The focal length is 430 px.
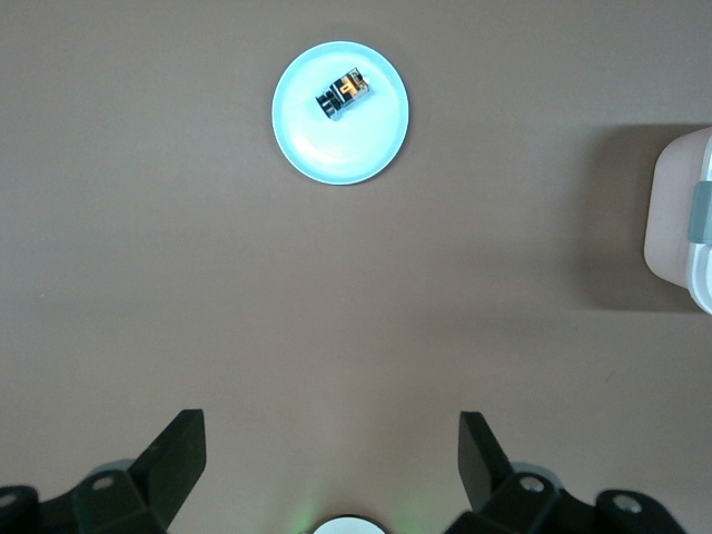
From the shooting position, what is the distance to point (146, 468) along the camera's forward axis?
4.52 inches

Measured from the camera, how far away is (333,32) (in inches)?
22.77

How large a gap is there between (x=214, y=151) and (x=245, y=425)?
42.8cm

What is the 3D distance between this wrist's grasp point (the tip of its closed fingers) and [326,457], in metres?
0.583

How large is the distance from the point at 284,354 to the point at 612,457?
20.96 inches

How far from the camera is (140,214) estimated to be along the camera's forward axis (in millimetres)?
642

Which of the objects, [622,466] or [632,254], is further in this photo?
[622,466]

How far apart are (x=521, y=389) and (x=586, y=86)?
1.435ft

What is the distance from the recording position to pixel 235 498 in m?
0.720

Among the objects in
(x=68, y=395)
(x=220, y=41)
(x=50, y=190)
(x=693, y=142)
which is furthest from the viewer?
(x=68, y=395)

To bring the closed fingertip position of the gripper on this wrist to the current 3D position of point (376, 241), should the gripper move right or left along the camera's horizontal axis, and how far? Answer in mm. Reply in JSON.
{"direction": "right", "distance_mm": 35}

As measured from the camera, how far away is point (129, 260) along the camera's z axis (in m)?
0.657

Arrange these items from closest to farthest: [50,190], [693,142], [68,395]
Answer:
[693,142] < [50,190] < [68,395]

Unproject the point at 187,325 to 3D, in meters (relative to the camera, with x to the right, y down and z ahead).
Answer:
(-0.268, 0.083, 0.669)

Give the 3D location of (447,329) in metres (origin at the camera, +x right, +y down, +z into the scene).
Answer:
(0.131, 0.086, 0.642)

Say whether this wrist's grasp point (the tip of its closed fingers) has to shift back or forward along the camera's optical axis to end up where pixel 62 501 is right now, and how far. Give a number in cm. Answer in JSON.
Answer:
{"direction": "back", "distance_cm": 5.9}

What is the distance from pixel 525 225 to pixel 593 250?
103 millimetres

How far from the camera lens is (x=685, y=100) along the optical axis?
562 millimetres

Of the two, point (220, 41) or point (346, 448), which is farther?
point (346, 448)

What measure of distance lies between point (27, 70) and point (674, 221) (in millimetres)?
893

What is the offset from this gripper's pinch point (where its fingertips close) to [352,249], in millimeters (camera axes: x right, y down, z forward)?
(-1, -94, 465)

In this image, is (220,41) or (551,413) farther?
(551,413)

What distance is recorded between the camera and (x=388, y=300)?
64.0cm

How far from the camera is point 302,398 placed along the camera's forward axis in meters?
0.678

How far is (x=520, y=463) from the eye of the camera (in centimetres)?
67.0

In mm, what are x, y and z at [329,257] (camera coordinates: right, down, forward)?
(-44, -21, 634)

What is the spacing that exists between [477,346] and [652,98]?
0.408 m
